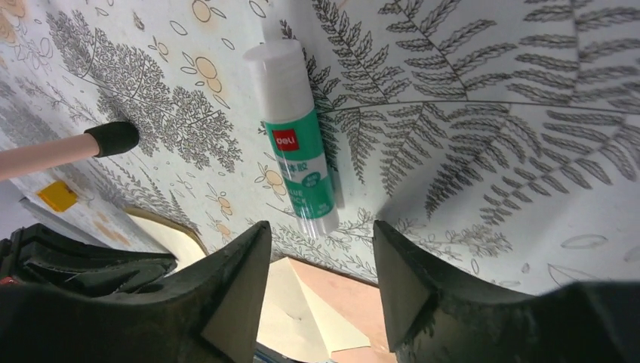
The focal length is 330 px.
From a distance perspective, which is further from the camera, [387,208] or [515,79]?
[387,208]

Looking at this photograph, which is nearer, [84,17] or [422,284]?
[422,284]

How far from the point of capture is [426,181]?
122 millimetres

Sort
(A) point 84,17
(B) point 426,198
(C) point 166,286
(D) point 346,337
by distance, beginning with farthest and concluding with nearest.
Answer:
(D) point 346,337 > (A) point 84,17 > (B) point 426,198 > (C) point 166,286

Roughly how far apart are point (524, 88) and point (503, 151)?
0.068 ft

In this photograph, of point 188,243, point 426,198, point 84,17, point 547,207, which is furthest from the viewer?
point 188,243

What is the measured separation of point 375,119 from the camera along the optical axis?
11.6 cm

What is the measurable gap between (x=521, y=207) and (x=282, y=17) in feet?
0.34

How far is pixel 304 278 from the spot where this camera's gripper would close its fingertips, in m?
0.09

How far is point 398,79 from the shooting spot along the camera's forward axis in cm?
10.2

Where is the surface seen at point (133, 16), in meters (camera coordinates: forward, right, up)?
(0.141, -0.083, 0.074)

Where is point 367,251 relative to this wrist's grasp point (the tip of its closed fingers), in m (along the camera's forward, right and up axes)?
(0.020, 0.024, -0.016)

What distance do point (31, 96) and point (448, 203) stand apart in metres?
0.32

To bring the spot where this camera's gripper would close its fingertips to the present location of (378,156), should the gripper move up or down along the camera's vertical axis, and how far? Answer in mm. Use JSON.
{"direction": "up", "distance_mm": 29}

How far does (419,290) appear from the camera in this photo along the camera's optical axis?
0.08 m

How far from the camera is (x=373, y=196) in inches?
5.57

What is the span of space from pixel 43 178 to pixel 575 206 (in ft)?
1.79

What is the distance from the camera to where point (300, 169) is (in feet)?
0.42

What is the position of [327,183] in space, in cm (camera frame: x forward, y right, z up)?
(14.0, 0.2, 0.1)

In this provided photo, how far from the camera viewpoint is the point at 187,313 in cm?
6.4

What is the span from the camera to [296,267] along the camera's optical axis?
8.59 inches

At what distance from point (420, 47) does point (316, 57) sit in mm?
35

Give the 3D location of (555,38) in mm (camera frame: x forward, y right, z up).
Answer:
(76, 55, 35)

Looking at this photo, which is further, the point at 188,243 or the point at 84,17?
the point at 188,243

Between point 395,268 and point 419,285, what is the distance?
26 millimetres

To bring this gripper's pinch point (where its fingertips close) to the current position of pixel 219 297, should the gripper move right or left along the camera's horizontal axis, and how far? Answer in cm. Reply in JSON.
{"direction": "left", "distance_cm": 2.6}

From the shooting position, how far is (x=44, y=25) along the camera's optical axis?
7.08 inches
